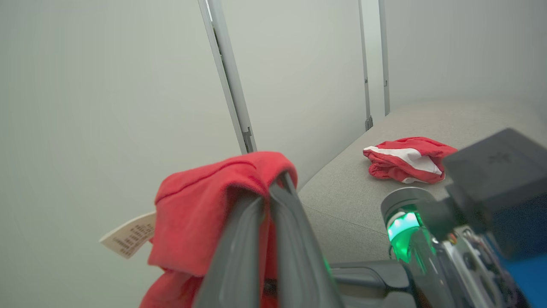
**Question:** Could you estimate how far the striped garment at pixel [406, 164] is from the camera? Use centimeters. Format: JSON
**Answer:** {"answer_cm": 43.6}

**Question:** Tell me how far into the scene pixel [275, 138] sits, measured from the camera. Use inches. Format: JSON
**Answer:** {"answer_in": 34.4}

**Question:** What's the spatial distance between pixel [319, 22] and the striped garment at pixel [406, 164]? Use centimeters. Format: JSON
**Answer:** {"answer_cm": 86.4}

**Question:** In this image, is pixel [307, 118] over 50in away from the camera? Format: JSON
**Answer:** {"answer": false}

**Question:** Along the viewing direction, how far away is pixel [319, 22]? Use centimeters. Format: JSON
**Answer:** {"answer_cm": 100.9}

